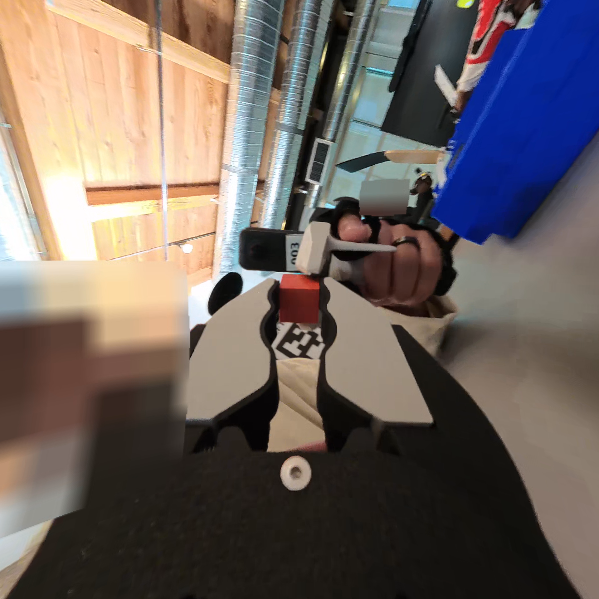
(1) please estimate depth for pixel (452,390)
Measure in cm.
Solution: 7.0 centimetres
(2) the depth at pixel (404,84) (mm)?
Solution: 3140 millimetres
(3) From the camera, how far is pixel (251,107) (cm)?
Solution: 253.5 centimetres
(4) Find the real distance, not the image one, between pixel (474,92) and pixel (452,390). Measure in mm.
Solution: 963 millimetres
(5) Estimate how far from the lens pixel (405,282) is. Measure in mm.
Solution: 203 millimetres
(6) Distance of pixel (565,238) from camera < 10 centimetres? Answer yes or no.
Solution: No
